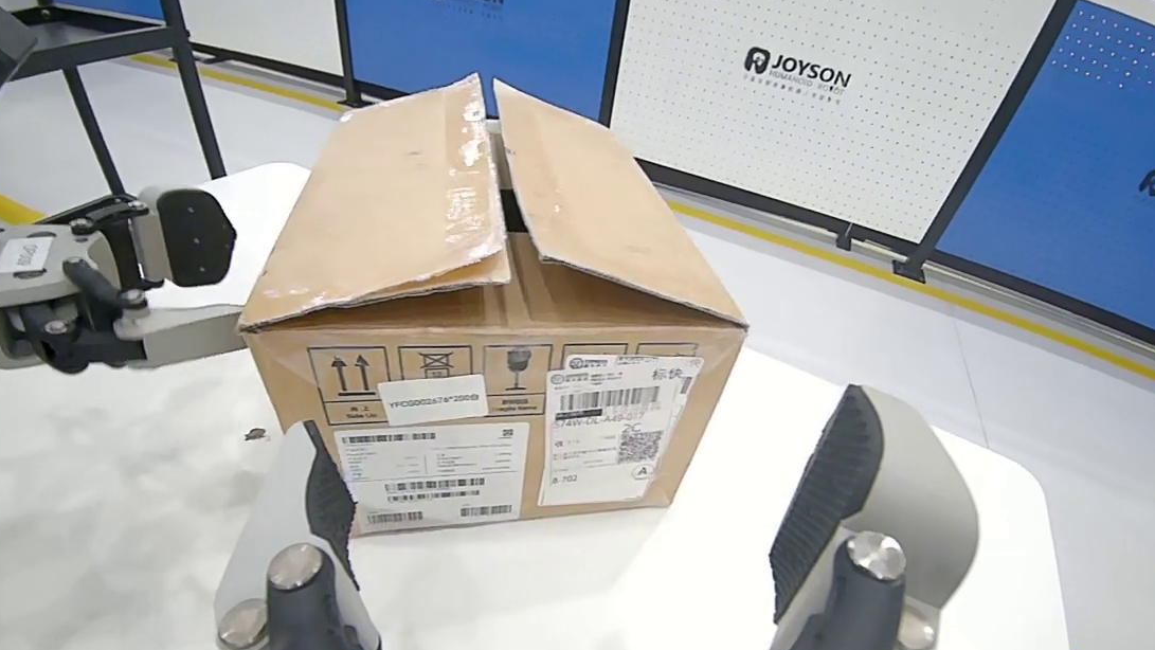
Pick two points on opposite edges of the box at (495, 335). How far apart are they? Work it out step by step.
Actual size ≈ 26.0 cm
Opposite edges: (280, 235), (702, 432)
Apparent size = √((702 − 280)² + (432 − 235)²) = 466 px
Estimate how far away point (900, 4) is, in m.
1.689
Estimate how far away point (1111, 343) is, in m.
1.900
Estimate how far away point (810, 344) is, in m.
1.599
